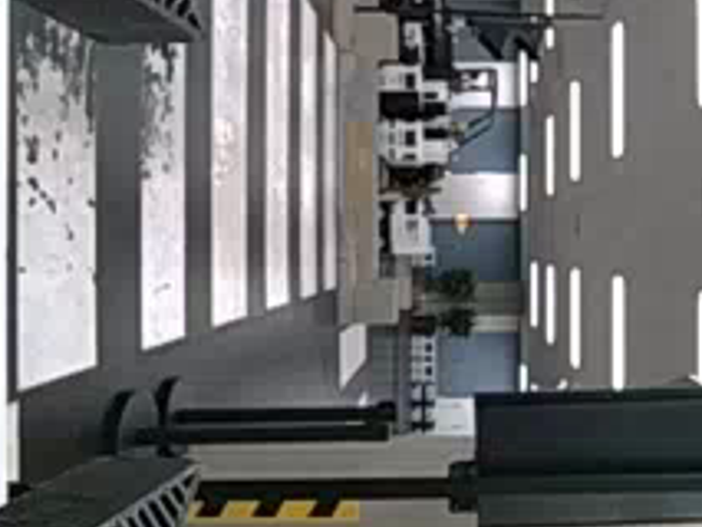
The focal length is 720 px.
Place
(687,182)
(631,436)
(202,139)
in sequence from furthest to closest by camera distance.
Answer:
1. (687,182)
2. (202,139)
3. (631,436)

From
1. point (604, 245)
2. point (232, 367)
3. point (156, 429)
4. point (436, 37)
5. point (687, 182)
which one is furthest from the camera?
point (436, 37)

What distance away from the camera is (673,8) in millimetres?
4823

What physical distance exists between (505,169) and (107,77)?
33.773 ft

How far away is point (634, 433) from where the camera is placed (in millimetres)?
1648

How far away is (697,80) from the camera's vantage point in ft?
14.22

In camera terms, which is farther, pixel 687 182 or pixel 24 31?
pixel 687 182

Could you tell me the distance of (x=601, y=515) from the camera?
169.8 centimetres

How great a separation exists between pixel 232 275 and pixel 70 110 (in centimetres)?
160.3

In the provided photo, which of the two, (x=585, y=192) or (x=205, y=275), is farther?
(x=585, y=192)

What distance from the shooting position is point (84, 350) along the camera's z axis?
2302 mm

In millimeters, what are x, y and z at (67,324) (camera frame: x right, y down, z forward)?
(-799, 174, 2204)

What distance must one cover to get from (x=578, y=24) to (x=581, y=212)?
7.651ft

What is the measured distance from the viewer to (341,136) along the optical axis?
6902mm

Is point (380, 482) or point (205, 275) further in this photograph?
point (205, 275)

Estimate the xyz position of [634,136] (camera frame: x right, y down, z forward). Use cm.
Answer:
(245.9, -110.8, 588.2)

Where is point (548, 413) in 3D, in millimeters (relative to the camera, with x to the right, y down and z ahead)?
(486, 368, 1702)

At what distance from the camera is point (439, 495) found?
1638mm

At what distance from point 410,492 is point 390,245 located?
7.78 metres

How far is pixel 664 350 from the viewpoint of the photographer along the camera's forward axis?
5019 millimetres

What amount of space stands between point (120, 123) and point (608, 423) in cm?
183.1

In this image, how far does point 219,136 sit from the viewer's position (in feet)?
11.34

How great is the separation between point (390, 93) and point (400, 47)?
0.60m
